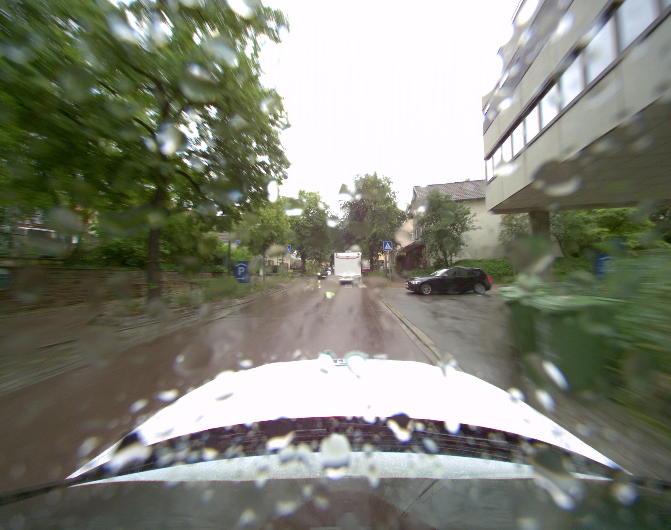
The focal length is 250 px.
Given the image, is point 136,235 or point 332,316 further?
point 136,235

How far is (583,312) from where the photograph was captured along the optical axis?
2.78 metres

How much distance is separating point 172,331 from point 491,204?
58.9 ft

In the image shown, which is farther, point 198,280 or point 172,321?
point 198,280

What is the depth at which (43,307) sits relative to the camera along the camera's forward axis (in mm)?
8665

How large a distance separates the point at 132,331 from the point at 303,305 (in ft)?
16.8

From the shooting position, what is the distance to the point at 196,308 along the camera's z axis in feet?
28.8

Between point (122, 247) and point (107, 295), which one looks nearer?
point (107, 295)

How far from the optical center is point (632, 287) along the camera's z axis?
2.64 meters

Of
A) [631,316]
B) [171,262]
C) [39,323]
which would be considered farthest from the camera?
[171,262]

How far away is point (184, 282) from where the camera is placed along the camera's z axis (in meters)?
16.1

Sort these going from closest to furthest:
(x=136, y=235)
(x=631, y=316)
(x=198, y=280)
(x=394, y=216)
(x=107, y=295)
(x=631, y=316)
(x=107, y=295)
(x=136, y=235)
(x=198, y=280)
(x=394, y=216)

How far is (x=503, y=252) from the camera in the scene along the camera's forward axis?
976 inches

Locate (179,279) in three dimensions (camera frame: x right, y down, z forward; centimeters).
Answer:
(-998, 98, 1563)

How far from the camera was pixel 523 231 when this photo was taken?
21252mm

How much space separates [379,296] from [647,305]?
9991 mm

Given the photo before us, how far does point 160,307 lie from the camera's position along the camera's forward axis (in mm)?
7857

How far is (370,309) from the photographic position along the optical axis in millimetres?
8634

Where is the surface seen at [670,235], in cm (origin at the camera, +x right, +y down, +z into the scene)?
(3678, -311, 2798)

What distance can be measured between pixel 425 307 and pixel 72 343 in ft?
30.3

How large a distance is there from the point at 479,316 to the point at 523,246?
20958 mm

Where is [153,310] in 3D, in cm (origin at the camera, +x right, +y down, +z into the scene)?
(-560, 138, 753)

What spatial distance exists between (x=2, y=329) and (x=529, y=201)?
2183cm
